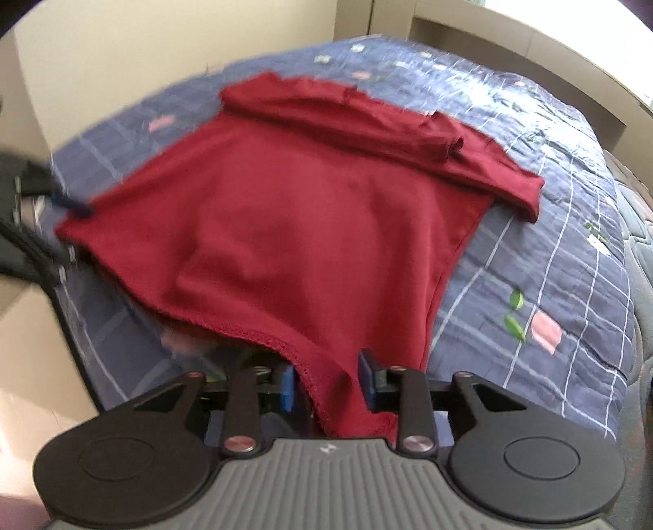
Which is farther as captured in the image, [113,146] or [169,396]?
[113,146]

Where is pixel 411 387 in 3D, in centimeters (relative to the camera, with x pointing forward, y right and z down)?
(8.4, 2.3, 3.0)

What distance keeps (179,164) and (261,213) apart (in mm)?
139

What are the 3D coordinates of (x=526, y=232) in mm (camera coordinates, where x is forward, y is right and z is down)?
(304, 229, -63)

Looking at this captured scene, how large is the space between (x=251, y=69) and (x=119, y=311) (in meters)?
0.621

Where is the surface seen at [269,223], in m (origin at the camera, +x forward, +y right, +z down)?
(0.246, -0.053, -0.051)

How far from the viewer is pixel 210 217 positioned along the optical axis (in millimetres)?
244

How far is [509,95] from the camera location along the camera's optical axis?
2.263 ft

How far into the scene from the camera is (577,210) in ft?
1.177

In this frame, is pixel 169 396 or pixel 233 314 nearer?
pixel 169 396

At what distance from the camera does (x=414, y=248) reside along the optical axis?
0.810 feet

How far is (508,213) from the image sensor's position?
0.313 m

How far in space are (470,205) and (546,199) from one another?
0.610 ft

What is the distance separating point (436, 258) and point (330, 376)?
155 mm

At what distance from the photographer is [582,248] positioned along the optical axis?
0.305 metres

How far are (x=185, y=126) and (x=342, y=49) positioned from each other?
2.114 ft

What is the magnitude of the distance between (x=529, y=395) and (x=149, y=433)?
0.249 meters

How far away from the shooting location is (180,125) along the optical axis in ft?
1.257

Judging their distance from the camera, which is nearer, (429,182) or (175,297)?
(175,297)

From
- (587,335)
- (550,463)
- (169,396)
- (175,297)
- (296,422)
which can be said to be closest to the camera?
(550,463)

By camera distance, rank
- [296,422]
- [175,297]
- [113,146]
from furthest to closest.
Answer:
[113,146] → [175,297] → [296,422]

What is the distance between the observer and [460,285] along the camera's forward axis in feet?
0.822

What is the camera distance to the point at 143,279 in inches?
8.18
